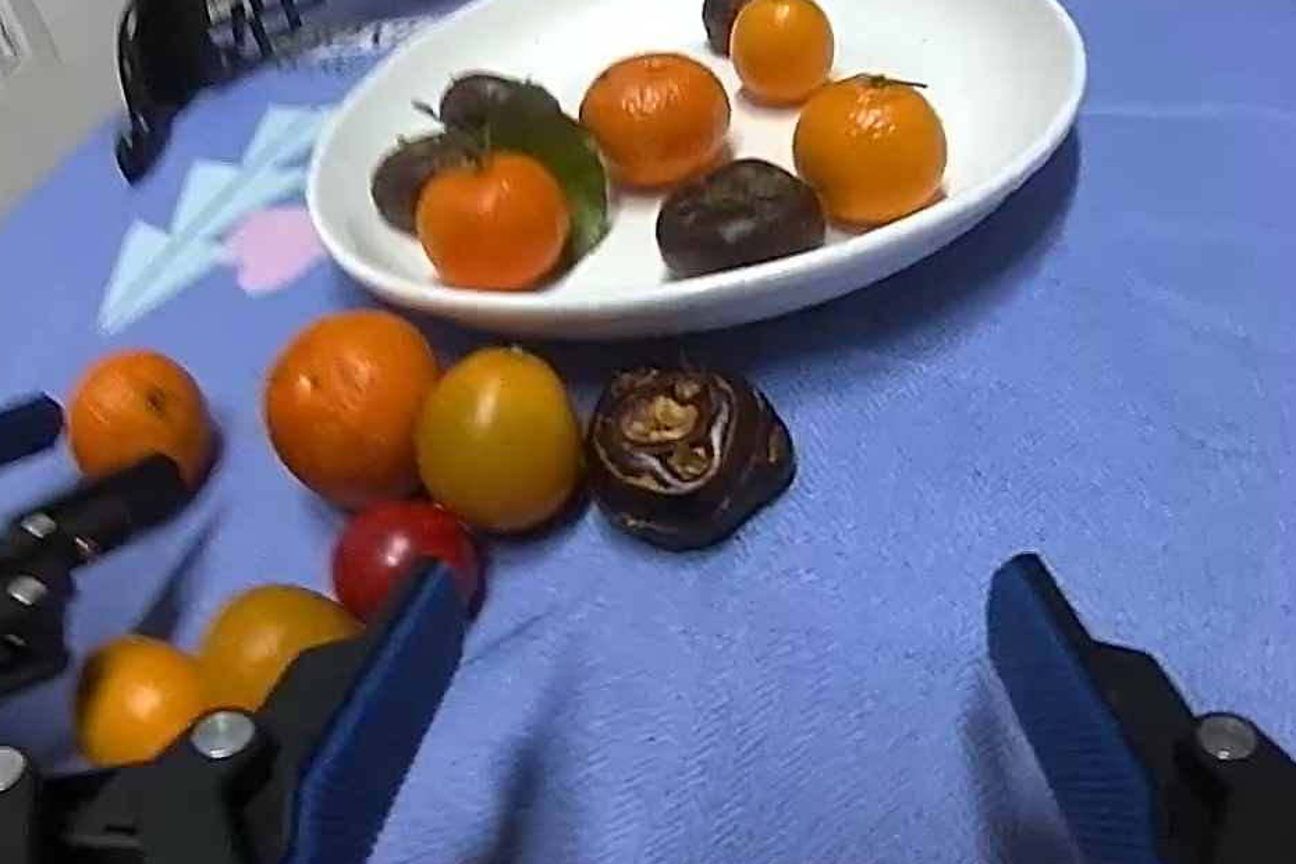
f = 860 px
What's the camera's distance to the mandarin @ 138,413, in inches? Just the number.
7.6

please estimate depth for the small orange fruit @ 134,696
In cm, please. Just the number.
13.2

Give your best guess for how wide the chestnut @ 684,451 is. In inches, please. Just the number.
1.7

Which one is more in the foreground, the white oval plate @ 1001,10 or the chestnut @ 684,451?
chestnut

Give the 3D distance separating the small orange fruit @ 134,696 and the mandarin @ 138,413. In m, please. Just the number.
0.089

